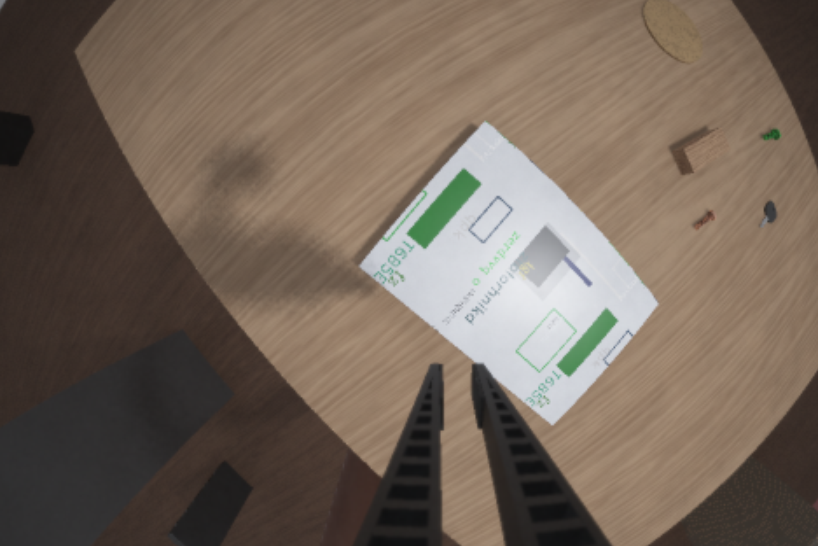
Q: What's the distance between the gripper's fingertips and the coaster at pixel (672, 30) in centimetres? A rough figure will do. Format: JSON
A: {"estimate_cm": 44}
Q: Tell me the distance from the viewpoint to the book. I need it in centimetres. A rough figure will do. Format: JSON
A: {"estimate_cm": 28}
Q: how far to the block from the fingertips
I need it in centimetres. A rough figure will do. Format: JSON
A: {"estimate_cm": 34}
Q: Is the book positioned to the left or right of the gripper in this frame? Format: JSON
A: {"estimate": "right"}
